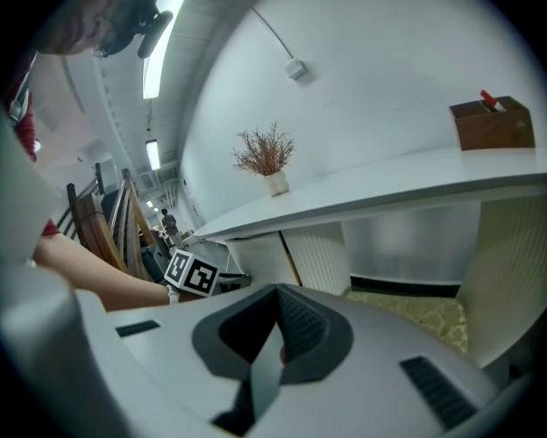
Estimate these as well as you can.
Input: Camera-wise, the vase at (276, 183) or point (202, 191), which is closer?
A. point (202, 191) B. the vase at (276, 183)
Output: B
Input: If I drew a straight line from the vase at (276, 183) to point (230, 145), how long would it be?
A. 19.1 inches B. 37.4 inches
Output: B
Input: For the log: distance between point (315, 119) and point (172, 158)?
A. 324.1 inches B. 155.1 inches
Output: B
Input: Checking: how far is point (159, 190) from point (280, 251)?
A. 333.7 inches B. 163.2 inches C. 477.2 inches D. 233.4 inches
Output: D
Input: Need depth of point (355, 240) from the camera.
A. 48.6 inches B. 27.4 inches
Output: B
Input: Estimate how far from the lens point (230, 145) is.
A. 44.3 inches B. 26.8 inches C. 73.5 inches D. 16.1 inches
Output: A
